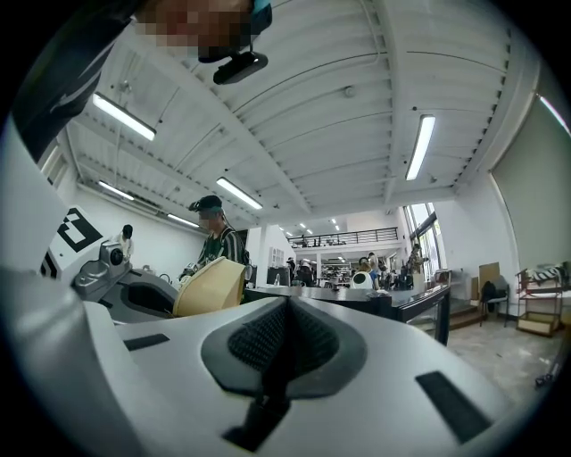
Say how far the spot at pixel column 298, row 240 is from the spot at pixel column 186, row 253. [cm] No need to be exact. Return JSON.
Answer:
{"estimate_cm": 447}
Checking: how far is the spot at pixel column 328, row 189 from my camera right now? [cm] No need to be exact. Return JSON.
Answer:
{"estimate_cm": 296}
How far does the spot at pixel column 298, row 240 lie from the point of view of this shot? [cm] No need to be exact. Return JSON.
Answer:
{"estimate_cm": 493}
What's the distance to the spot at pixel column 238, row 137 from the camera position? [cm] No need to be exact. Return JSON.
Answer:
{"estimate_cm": 165}
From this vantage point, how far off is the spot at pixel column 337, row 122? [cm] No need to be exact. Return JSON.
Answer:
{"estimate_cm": 148}
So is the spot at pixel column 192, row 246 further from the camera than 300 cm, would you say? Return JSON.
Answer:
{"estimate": true}
